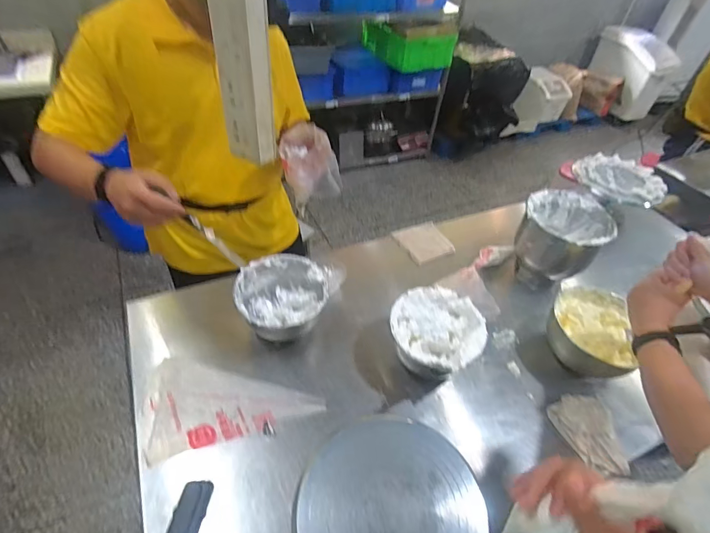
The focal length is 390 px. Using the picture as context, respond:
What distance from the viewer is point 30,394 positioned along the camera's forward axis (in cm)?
149.2

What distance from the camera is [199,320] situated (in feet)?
3.324

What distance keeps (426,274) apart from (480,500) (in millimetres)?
621

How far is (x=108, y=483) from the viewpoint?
131.0 centimetres

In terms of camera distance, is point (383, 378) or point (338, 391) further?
point (383, 378)

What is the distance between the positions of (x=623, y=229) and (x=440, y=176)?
1.482 metres

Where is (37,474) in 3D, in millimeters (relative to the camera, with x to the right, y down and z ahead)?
(-1068, 700, 1308)

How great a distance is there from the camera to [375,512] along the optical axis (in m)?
0.582

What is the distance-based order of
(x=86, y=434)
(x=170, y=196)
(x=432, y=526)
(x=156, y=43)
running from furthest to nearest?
(x=86, y=434), (x=156, y=43), (x=170, y=196), (x=432, y=526)

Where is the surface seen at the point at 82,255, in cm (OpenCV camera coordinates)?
(-139.4, -5.4, 198.3)

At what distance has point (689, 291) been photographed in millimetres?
717

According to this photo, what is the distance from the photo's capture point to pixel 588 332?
90.8 cm

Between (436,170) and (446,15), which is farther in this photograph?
(436,170)

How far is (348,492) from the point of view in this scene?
0.597m

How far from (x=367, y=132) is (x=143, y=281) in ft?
5.333

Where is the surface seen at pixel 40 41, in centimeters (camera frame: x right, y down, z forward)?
(-151.9, -108.4, 187.3)

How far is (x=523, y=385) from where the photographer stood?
88.1cm

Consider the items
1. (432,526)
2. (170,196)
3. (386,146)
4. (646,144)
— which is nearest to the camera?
(432,526)

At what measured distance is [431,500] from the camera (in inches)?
23.38

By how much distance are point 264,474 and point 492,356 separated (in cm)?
56.9

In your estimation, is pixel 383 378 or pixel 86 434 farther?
pixel 86 434

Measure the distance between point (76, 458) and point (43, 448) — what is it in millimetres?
129

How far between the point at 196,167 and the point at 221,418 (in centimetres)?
54.8
